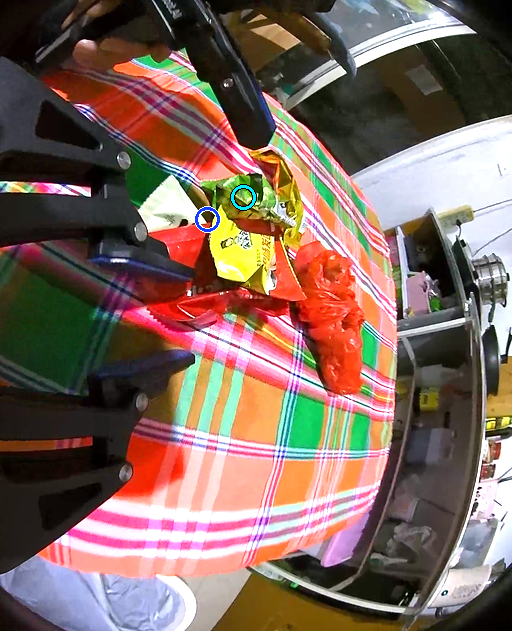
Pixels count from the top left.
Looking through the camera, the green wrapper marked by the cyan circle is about 13cm away.
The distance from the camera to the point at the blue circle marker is 16cm.
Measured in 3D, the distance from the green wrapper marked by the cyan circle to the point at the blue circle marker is 4cm.
